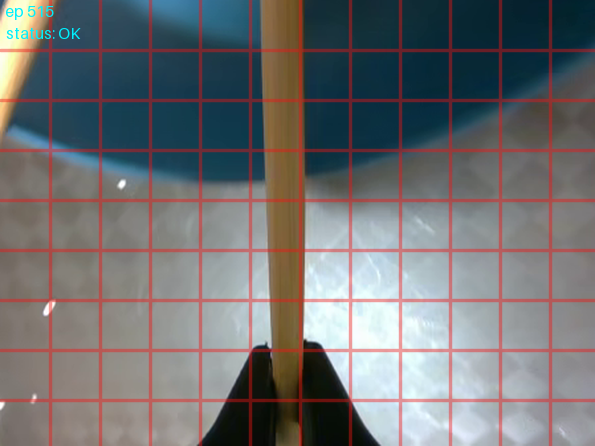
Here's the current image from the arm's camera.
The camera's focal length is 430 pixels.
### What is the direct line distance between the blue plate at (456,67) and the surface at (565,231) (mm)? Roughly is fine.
roughly 72 millimetres

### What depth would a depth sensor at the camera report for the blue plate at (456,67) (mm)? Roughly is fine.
roughly 81 millimetres

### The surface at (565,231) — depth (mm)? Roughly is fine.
roughly 125 millimetres

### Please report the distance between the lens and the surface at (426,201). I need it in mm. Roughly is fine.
roughly 128 millimetres

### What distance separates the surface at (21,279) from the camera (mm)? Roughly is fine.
roughly 163 millimetres

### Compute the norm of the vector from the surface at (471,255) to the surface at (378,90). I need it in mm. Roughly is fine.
roughly 68 millimetres

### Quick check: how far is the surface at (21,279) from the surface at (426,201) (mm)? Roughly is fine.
roughly 153 millimetres

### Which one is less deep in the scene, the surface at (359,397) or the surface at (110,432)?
the surface at (359,397)

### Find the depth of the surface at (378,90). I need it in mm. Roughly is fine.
roughly 88 millimetres

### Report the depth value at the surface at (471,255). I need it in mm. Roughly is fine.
roughly 132 millimetres

